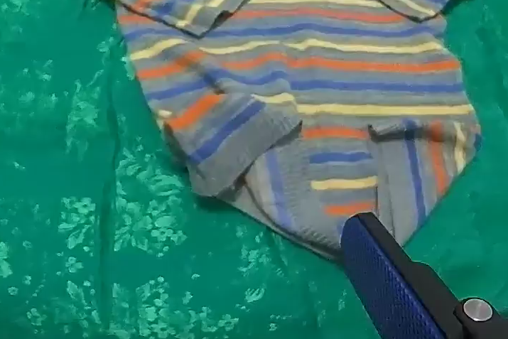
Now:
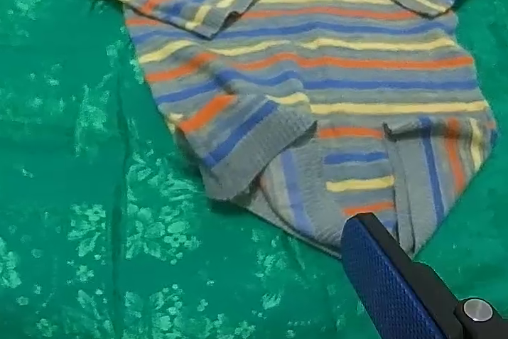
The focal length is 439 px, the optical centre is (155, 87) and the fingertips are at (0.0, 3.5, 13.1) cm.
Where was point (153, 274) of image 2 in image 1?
[140, 267]
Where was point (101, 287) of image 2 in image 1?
[90, 278]
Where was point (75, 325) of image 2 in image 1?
[64, 314]
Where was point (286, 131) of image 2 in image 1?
[272, 130]
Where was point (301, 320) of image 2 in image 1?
[283, 315]
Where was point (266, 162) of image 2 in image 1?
[251, 160]
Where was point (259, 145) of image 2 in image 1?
[245, 143]
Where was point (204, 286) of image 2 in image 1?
[189, 279]
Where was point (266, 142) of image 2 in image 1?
[251, 141]
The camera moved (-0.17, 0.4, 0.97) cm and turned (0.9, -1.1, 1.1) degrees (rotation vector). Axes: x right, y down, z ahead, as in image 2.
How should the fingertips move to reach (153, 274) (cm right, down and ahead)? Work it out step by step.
Match in image 1: (140, 267)
Lens distortion: too large to triangulate
Depth: about 31.7 cm
Right of the camera: about -0.2 cm
Down from the camera: about 14.5 cm
Offset = (right, down, depth) - fingertips = (-0.2, 14.5, 31.7) - (0.0, 3.5, 13.1) = (-0.2, 11.0, 18.6) cm
Between the fingers? no
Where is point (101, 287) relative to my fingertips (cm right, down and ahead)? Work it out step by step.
Match in image 1: (90, 278)
Lens distortion: too large to triangulate
Depth: about 31.3 cm
Right of the camera: about -4.2 cm
Down from the camera: about 15.5 cm
Offset = (right, down, depth) - fingertips = (-4.2, 15.5, 31.3) - (0.0, 3.5, 13.1) = (-4.2, 12.0, 18.2) cm
Between the fingers? no
